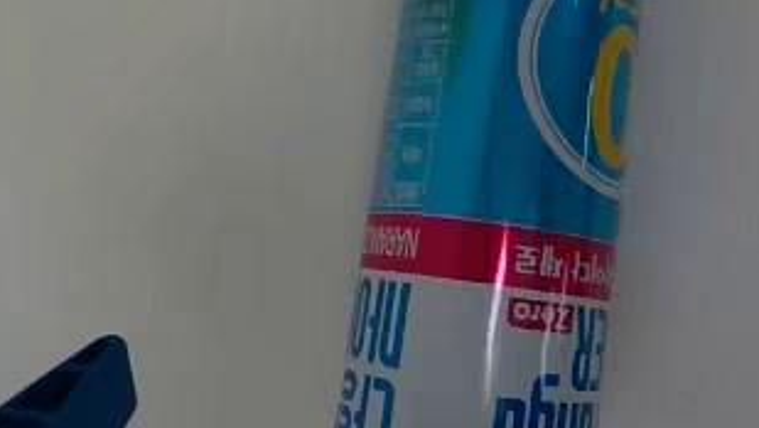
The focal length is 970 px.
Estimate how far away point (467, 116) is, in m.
0.187
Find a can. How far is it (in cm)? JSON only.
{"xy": [477, 325], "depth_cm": 17.7}
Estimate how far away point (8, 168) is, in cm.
24.2
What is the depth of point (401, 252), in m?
0.185
